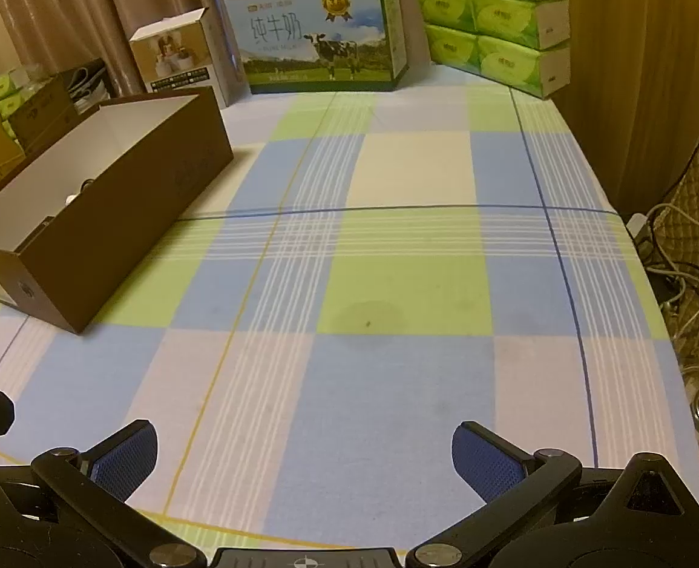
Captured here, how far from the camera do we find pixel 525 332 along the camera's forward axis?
0.351 meters

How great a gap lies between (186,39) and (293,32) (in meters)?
0.182

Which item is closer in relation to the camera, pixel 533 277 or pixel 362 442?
pixel 362 442

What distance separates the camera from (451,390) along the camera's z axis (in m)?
0.323

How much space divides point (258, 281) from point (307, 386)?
0.136 meters

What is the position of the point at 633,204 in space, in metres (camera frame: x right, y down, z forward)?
(0.686, -0.199, 0.926)

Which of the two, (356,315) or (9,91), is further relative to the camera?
(9,91)

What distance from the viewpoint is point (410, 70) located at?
77.4cm

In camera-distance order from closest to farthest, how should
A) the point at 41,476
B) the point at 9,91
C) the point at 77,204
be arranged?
1. the point at 41,476
2. the point at 77,204
3. the point at 9,91

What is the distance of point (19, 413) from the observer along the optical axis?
0.348 meters

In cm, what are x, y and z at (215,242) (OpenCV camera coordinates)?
(-14.9, -4.8, 49.4)

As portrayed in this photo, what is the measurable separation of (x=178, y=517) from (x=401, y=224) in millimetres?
345

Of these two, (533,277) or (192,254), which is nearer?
(533,277)

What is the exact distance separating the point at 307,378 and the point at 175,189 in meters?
0.314

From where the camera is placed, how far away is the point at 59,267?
37.7 centimetres

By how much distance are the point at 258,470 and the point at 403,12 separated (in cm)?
85.1

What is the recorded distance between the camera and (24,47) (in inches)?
57.29

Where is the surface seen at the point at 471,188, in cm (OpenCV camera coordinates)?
(13.9, -10.9, 49.6)

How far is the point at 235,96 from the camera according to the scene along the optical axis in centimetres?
79.2

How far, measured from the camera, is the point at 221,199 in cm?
55.1

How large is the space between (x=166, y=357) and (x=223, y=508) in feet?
0.521

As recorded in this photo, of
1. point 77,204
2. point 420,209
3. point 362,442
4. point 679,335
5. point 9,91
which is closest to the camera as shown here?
point 362,442

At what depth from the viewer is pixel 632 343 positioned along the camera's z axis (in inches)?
12.79
